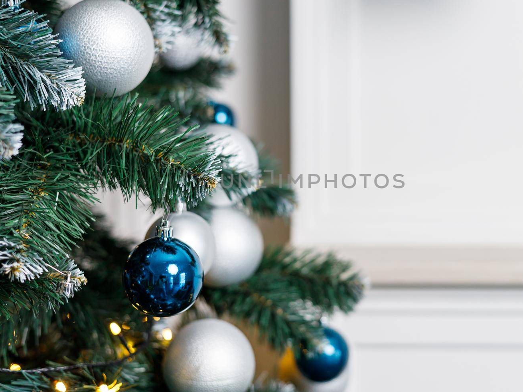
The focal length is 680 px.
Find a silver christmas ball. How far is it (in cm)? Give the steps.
Pixel: (107, 44)
Edge pixels: (74, 5), (140, 82)
Span in the image = sqrt((140 - 74)^2 + (82 - 5)^2) = 101 px
Real span ≈ 8.0 cm
Distance from the camera = focal length * real span / span in the image = 680 * 8.0 / 101 = 53.9 cm
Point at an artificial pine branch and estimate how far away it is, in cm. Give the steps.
Pixel: (135, 149)
Edge pixels: (34, 113), (214, 178)
Span in the image = sqrt((214 - 34)^2 + (178 - 113)^2) = 191 px
Real span ≈ 14.6 cm
Distance from the camera = focal length * real span / span in the image = 680 * 14.6 / 191 = 52.0 cm
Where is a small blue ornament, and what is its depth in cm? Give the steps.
Pixel: (162, 274)
Edge pixels: (160, 315), (166, 221)
Span in the image = sqrt((166 - 160)^2 + (315 - 221)^2) = 94 px
Real span ≈ 7.2 cm
Distance from the camera = focal length * real span / span in the image = 680 * 7.2 / 94 = 52.1 cm
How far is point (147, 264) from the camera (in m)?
0.52
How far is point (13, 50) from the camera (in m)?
0.48
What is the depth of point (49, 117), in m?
0.56
